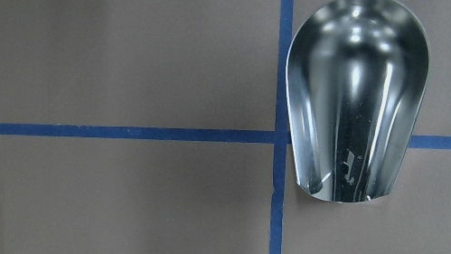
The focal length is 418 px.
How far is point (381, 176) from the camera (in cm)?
30.6
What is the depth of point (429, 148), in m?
0.32
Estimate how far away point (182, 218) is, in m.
0.35
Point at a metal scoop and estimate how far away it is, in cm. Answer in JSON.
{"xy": [357, 99], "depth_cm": 30.0}
